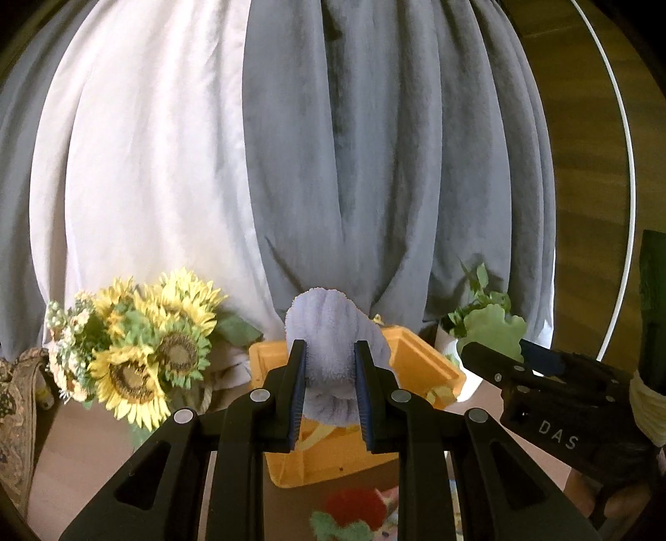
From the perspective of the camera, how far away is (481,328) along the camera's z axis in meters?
0.15

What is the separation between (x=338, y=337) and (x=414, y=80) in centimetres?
48.3

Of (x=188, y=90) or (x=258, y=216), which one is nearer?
(x=188, y=90)

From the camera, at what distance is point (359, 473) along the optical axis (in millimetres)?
302

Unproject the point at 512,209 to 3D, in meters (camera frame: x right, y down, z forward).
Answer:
(0.393, -0.159, 0.436)

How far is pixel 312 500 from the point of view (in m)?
0.26

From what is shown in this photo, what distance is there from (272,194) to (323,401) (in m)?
0.36

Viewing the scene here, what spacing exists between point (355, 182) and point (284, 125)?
153 mm

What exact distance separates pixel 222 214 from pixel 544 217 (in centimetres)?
63.7

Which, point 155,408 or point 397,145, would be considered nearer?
point 155,408

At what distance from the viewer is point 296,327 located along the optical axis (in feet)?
0.41

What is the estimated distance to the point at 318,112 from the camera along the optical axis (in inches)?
12.81

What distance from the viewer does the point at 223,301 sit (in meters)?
0.41

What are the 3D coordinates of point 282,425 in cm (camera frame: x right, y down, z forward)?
(-1.5, 4.4, 6.9)

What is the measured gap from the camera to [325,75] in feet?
0.99

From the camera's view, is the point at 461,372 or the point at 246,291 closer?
the point at 461,372

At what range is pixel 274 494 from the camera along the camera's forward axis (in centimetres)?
25.8
